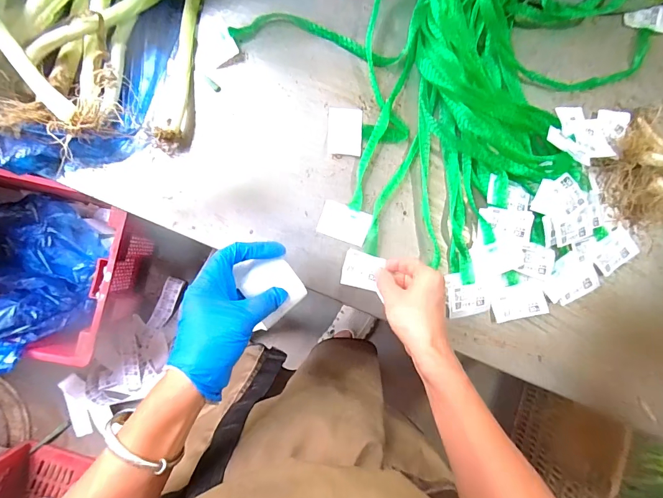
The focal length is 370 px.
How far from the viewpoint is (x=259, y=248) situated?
0.352 meters

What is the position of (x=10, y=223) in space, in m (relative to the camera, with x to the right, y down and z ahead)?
(-0.931, -0.073, 1.076)

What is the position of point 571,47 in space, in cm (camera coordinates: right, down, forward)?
(32.5, -27.3, 50.3)

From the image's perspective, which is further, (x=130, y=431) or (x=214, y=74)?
(x=214, y=74)

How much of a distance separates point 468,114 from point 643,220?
0.927 feet

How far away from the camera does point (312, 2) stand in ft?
1.553

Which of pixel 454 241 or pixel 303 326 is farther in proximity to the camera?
pixel 303 326

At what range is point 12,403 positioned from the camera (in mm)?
1135

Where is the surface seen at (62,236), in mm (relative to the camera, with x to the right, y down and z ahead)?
(-796, -38, 1097)

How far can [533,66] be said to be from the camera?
1.614 ft

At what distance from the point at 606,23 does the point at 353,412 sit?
0.607 meters

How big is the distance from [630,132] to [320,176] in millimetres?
415

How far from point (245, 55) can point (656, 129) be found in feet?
1.772

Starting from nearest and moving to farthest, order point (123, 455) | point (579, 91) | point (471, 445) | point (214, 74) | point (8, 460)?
point (123, 455) → point (471, 445) → point (214, 74) → point (579, 91) → point (8, 460)

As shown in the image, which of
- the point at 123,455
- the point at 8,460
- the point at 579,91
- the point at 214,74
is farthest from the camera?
the point at 8,460

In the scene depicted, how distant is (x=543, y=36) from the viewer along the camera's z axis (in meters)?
0.500

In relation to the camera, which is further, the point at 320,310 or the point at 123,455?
the point at 320,310

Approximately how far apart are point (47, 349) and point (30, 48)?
803mm

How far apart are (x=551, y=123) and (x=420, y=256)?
238 mm

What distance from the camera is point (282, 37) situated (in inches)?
17.83

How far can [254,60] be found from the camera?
45.2 cm

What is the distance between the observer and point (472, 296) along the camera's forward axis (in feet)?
1.488

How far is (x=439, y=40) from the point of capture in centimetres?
43.6
